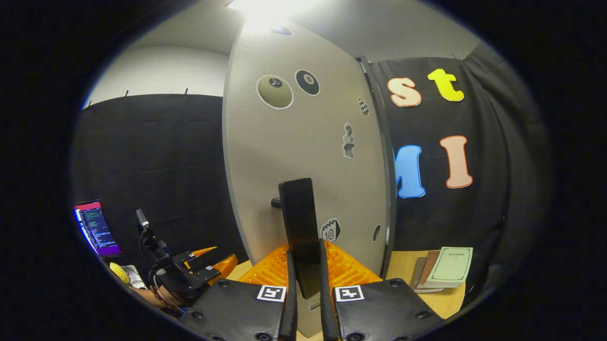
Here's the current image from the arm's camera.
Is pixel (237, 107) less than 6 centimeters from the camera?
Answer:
No.
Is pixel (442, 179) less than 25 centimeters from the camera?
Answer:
No.
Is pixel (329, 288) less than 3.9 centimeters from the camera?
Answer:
No.
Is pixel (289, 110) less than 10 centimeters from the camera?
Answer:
No.
